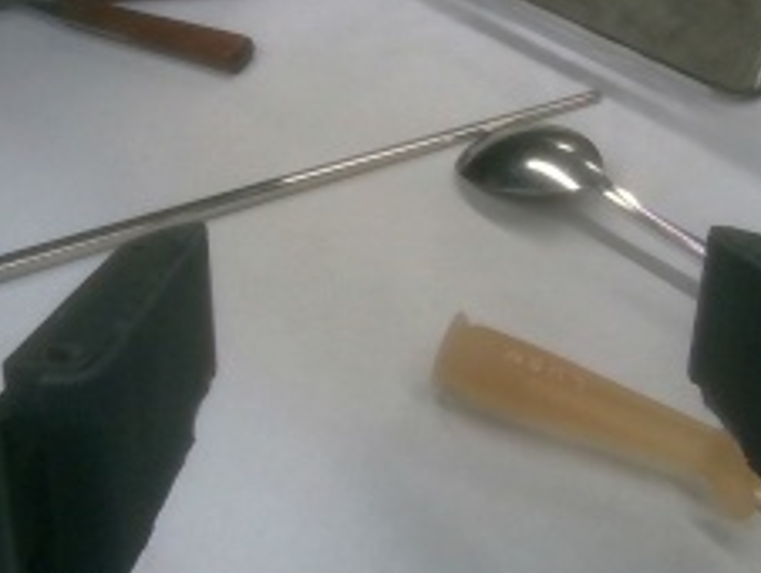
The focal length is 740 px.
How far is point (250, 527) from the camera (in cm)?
17.9
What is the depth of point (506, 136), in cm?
24.6
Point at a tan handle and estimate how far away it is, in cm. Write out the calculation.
Pixel: (503, 375)
Endpoints: (590, 445), (615, 386)
Apparent size = sqrt((615 - 590)**2 + (445 - 386)**2) = 64 px
Physical size ~ 1.5 cm
Depth = focal length * physical size / apparent size = 740 * 1.5 / 64 = 17.3 cm
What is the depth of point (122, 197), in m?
0.26
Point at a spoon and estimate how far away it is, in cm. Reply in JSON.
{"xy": [533, 160], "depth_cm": 23.4}
